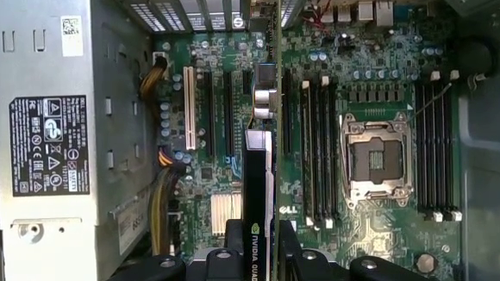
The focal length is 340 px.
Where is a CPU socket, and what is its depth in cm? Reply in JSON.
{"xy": [377, 160], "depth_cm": 36.3}
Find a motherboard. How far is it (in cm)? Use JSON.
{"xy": [365, 85], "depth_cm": 36.1}
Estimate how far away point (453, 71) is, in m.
0.345
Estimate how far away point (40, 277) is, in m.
0.224
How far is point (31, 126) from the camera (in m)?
0.219
